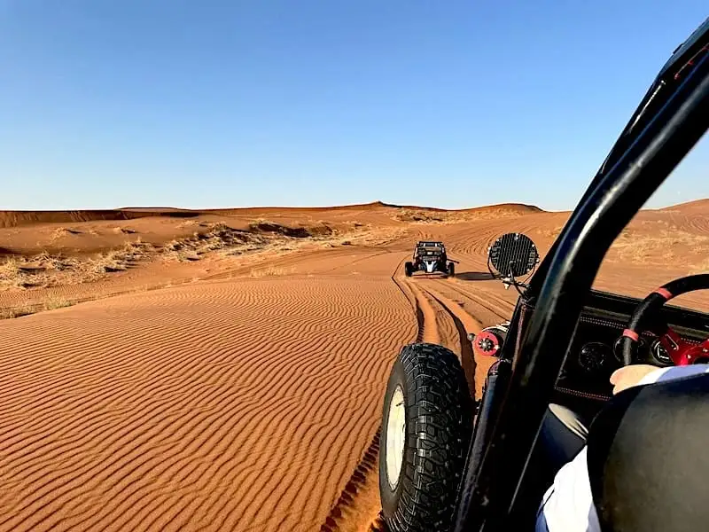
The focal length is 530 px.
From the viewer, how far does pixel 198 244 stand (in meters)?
36.8

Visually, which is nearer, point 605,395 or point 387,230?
point 605,395

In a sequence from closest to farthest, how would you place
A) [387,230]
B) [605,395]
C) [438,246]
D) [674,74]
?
[674,74], [605,395], [438,246], [387,230]

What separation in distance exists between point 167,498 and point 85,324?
627 centimetres

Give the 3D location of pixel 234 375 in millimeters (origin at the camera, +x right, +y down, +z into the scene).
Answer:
(-1548, 1411, 6867)

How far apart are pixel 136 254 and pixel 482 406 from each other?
1315 inches

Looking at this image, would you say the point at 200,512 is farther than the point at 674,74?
Yes

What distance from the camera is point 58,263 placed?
2786cm

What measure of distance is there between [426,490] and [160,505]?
2.62 metres

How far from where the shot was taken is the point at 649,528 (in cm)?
85

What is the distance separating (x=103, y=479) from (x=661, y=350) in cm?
414

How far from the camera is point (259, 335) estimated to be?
9000 mm

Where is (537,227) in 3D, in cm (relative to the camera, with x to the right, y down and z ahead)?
(1423, -300, 4141)

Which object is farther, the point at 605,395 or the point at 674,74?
the point at 605,395

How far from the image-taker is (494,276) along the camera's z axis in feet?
8.40

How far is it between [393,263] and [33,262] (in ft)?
61.5

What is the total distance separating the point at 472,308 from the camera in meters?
13.1

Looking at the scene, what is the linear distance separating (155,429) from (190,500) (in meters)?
1.36

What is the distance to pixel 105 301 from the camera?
1446cm

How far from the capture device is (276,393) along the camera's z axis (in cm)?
633

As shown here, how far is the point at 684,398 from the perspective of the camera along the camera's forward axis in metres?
0.87

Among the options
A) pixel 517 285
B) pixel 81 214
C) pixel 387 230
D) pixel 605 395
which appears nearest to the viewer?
pixel 517 285

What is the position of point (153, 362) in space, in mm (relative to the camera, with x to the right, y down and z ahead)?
(-2730, 1308, 7242)
